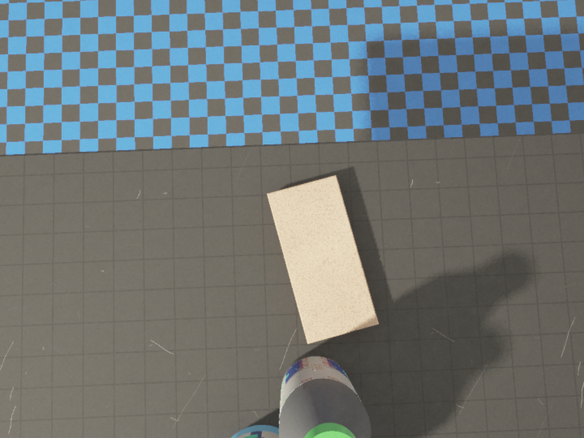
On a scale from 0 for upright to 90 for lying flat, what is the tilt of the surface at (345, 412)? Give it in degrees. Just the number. 23
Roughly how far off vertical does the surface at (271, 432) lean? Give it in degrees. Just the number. 0
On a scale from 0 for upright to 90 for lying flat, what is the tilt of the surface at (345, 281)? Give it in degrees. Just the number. 90
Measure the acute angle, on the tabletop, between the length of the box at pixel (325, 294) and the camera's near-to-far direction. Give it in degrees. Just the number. 19
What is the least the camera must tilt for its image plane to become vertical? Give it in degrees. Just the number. 84
